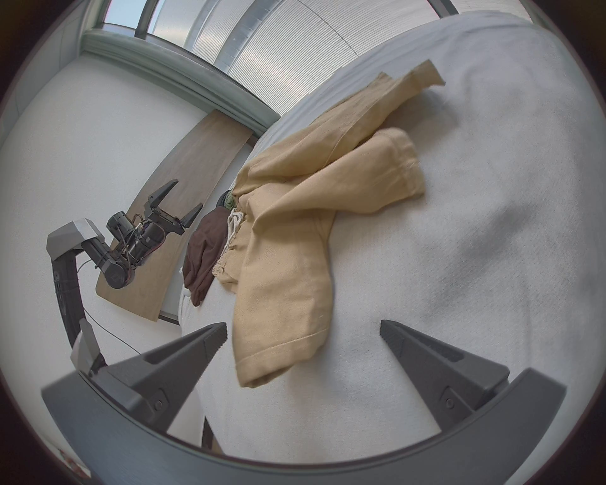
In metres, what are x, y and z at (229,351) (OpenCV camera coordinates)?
(-0.101, 0.150, 0.188)

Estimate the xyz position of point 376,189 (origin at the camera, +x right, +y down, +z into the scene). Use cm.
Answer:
(5.0, -3.6, 10.1)

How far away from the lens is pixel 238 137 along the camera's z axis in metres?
1.100

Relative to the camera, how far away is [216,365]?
198 millimetres

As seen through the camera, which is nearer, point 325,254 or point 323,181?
point 323,181

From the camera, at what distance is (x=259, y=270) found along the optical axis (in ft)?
0.392

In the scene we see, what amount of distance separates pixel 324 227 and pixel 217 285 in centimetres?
30.8

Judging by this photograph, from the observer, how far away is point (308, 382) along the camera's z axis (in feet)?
0.305

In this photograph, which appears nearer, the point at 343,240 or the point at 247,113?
the point at 343,240

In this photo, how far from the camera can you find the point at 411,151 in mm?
85

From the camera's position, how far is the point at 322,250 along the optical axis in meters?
0.132

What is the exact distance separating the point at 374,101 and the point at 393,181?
0.244 ft

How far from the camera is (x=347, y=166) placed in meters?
0.100

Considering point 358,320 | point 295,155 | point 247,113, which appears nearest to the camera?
point 358,320

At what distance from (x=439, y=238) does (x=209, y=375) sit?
34.8 cm

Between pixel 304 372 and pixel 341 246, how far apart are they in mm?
102

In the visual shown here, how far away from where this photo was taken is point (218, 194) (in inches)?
38.56

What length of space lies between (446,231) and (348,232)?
0.236 feet

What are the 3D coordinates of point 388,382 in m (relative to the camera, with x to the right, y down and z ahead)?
(0.045, 0.072, 0.062)

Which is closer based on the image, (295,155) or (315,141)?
(315,141)

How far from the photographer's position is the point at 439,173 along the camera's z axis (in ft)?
0.279

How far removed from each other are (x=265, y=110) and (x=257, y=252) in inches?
53.40

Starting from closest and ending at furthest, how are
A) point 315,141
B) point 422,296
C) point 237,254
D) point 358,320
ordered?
point 422,296
point 358,320
point 315,141
point 237,254
